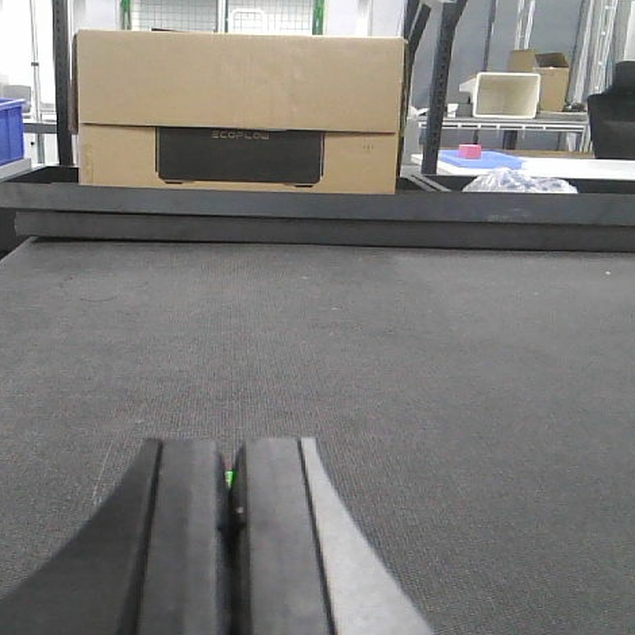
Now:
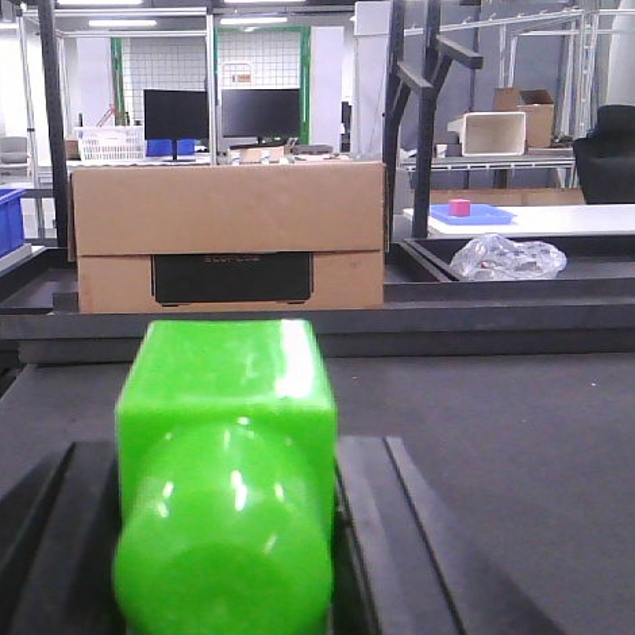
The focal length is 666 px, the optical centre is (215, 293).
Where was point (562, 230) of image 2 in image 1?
[573, 175]
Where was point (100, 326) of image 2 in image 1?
[100, 198]
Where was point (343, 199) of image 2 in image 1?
[360, 76]
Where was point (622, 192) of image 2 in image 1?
[634, 151]
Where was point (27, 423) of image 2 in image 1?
[21, 277]
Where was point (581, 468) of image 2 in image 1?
[596, 328]
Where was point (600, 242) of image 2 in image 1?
[611, 186]
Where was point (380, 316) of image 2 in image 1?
[391, 202]
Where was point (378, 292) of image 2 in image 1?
[391, 181]
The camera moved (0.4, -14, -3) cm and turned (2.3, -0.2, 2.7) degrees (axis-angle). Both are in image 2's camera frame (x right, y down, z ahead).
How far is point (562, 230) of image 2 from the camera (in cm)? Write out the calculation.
Match in image 1: (573, 175)
Lens distortion: small
Without the rotation = (573, 175) rotated by (-2.3, 0.2, -2.7) degrees = (568, 186)
Disparity in y = 186 - 230 = -44 px
Pixels from centre = 186 - 293 = -107 px
Depth = (focal length * move down - pixels from centre * move ahead) / disparity = (666 * (-14) - (-107) * (-3)) / (-44) = (-9324 - 321) / (-44) = -9645 / (-44) = 219.2 cm
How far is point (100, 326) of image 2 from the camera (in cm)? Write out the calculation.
Match in image 1: (100, 198)
Lens distortion: small
Without the rotation = (100, 198) rotated by (-2.3, 0.2, -2.7) degrees = (99, 231)
Disparity in y = 231 - 326 = -95 px
Pixels from centre = 231 - 293 = -62 px
Depth = (focal length * move down - pixels from centre * move ahead) / disparity = (666 * (-14) - (-62) * (-3)) / (-95) = (-9324 - 186) / (-95) = -9510 / (-95) = 100.1 cm
